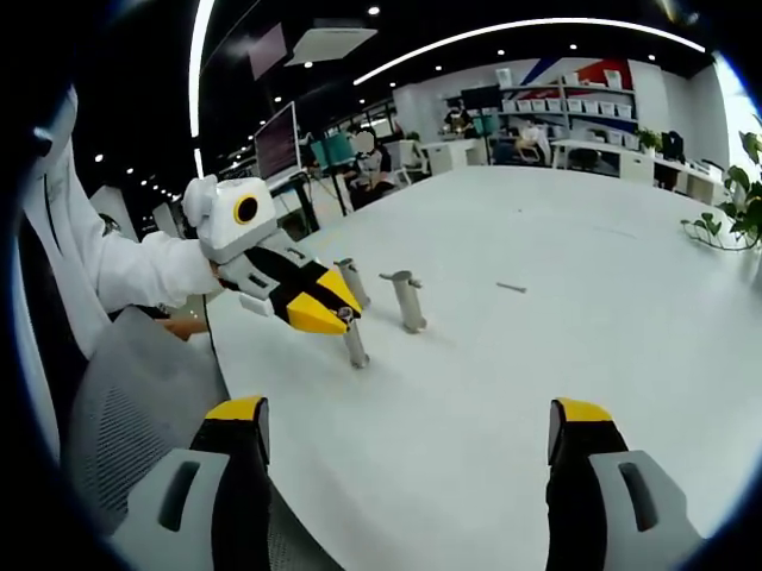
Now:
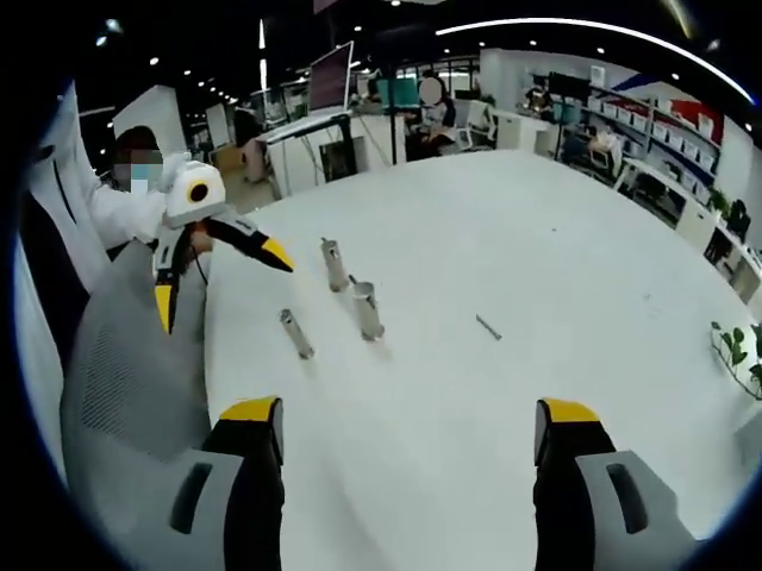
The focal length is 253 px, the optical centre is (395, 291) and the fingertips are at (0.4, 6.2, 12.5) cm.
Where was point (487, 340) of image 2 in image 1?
[514, 296]
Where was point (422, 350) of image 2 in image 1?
[467, 321]
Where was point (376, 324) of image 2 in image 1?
[418, 316]
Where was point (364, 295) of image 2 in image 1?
[405, 280]
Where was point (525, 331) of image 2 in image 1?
[539, 279]
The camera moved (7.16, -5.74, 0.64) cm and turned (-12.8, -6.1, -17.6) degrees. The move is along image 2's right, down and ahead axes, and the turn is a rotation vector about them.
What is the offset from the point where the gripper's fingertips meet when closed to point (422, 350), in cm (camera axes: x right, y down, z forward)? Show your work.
In image 1: (467, 321)
Lens distortion: small
Corrected for the turn = (467, 321) rotated by (12.8, 6.1, 17.6) degrees = (492, 290)
Shift in x = 492 − 422 = 70 px
Pixels from centre = 492 − 395 = 97 px
Depth = (focal length × move right − pixels from centre × move ahead) ÷ shift = (253 × 7.16 − 97 × 0.64) ÷ 70 = (1811.48 − 62.08) ÷ 70 = 1749.4 ÷ 70 = 25.0 cm
Right of the camera ≈ 2.6 cm
Down from the camera ≈ 6.0 cm
From the fingertips = (right, down, depth) − fingertips = (2.6, 6.0, 25.0) − (0.4, 6.2, 12.5) = (2.2, -0.2, 12.5) cm
If I closed now, would that point be between the fingertips? no
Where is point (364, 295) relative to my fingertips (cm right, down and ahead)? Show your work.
In image 1: (405, 280)
Lens distortion: small
Corrected for the turn = (405, 280) rotated by (12.8, 6.1, 17.6) degrees = (445, 230)
Shift in x = 445 − 364 = 81 px
Pixels from centre = 445 − 395 = 50 px
Depth = (focal length × move right − pixels from centre × move ahead) ÷ shift = (253 × 7.16 − 50 × 0.64) ÷ 81 = (1811.48 − 32) ÷ 81 = 1779.48 ÷ 81 = 22.0 cm
Right of the camera = (x − centre x) × depth ÷ focal length = (364 − 395) × 22.0 ÷ 253 = -2.7 cm
Down from the camera = (y − centre y) × depth ÷ focal length = (295 − 291) × 22.0 ÷ 253 = 0.3 cm
From the fingertips = (right, down, depth) − fingertips = (-2.7, 0.3, 22.0) − (0.4, 6.2, 12.5) = (-3.1, -5.9, 9.5) cm
If I closed now, would that point be between the fingertips? no
